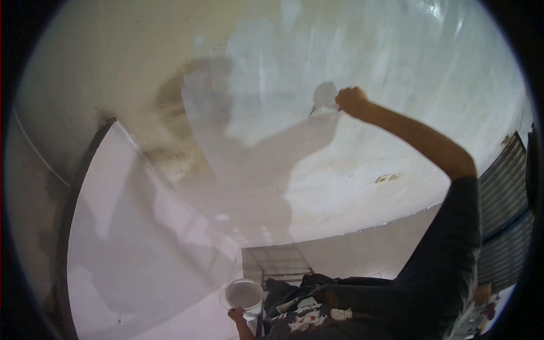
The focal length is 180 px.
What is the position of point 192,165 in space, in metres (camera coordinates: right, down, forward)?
(-0.340, -0.031, 0.684)

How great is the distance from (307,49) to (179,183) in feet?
2.489

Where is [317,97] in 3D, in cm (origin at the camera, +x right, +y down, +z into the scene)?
(13.8, -23.0, 48.5)

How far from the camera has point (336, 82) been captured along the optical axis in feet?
1.449

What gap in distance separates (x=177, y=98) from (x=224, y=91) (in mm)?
147

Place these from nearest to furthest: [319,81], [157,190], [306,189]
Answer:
[319,81], [157,190], [306,189]

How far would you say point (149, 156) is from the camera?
1.974 feet

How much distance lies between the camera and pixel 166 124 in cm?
49.9

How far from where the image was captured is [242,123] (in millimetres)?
545

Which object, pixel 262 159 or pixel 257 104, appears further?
pixel 262 159

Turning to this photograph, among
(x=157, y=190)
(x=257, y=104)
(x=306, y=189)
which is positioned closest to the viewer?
(x=257, y=104)

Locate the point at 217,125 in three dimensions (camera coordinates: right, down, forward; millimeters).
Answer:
(-183, -157, 547)

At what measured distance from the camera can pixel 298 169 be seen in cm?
79.7

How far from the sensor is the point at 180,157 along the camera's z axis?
636 mm

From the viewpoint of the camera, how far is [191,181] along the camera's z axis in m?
0.760

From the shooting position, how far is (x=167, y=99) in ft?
1.381

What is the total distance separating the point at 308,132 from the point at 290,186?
378 mm

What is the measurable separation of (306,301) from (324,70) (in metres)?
0.633

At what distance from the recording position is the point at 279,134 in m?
0.603

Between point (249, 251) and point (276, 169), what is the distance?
167.9 centimetres

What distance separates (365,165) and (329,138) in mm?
345
